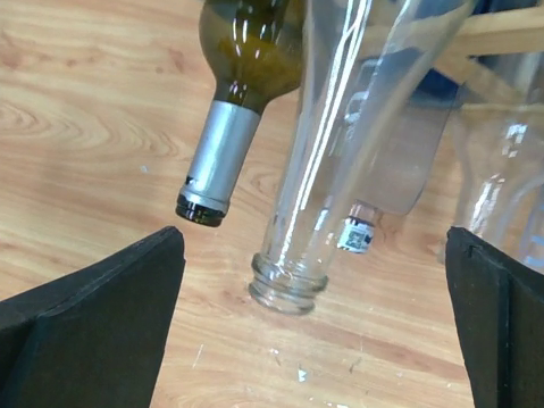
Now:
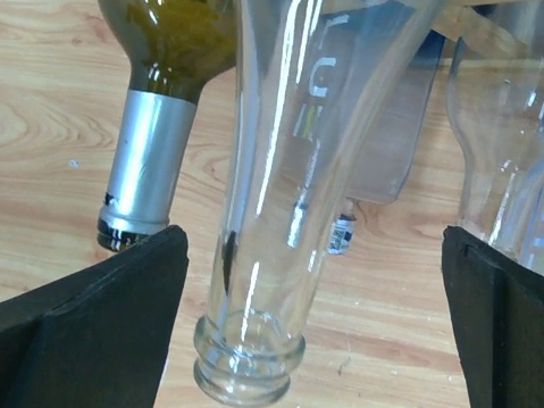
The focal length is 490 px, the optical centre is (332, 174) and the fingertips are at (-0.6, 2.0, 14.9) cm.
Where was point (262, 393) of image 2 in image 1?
[294, 305]
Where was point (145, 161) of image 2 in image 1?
[219, 153]
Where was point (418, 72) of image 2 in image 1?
[435, 111]
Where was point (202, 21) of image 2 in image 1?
[272, 55]
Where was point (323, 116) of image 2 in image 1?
[352, 136]
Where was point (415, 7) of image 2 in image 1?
[423, 52]
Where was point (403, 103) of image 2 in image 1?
[422, 138]
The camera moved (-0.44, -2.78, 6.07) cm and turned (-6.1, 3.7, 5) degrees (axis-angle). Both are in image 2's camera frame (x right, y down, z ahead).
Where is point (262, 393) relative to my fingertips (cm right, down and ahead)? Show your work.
In image 1: (294, 305)
Lens distortion: small
With the camera's turn undone = (294, 305) rotated by (6.1, -3.7, -5) degrees = (272, 255)
Disparity in y = 255 - 393 = -138 px
Pixels from centre = 255 - 174 = 81 px
Depth = (focal length * move down - pixels from centre * move ahead) / disparity = (490 * (-2.78) - 81 * 6.07) / (-138) = (-1362.2 - 491.67) / (-138) = -1853.87 / (-138) = 13.4 cm
Right of the camera = (x - centre x) * depth / focal length = (262 - 332) * 13.4 / 490 = -1.9 cm
Down from the camera = (y - centre y) * depth / focal length = (393 - 174) * 13.4 / 490 = 6.0 cm
From the fingertips = (right, down, depth) - fingertips = (-1.9, 6.0, 13.4) - (-0.6, 2.0, 14.9) = (-1.3, 4.0, -1.5) cm
If I closed now, would that point be between the fingertips? maybe
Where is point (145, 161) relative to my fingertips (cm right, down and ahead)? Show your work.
In image 1: (219, 153)
Lens distortion: small
With the camera's turn undone = (219, 153) rotated by (6.1, -3.7, -5) degrees = (180, 111)
Disparity in y = 111 - 161 = -50 px
Pixels from centre = 111 - 174 = -63 px
Depth = (focal length * move down - pixels from centre * move ahead) / disparity = (490 * (-2.78) - (-63) * 6.07) / (-50) = (-1362.2 - (-382.41)) / (-50) = -979.79 / (-50) = 19.6 cm
Right of the camera = (x - centre x) * depth / focal length = (145 - 332) * 19.6 / 490 = -7.5 cm
Down from the camera = (y - centre y) * depth / focal length = (161 - 174) * 19.6 / 490 = -0.5 cm
From the fingertips = (right, down, depth) - fingertips = (-7.5, -0.5, 19.6) - (-0.6, 2.0, 14.9) = (-6.9, -2.5, 4.7) cm
If I closed now, would that point be between the fingertips? no
